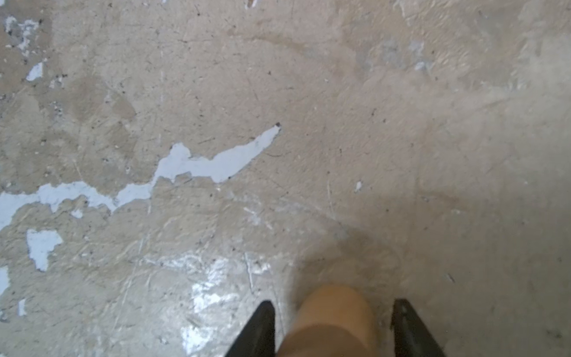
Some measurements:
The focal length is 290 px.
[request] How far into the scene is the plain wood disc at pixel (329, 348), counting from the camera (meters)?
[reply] approx. 0.083 meters
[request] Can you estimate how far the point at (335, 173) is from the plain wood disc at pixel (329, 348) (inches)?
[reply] approx. 2.1 inches
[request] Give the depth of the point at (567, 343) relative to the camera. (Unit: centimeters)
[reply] approx. 9.0 centimeters
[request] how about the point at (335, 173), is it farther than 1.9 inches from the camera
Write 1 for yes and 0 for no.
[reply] 1
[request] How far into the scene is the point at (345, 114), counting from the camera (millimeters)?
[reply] approx. 109 millimeters
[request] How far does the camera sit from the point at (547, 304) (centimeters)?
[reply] approx. 9.2 centimeters
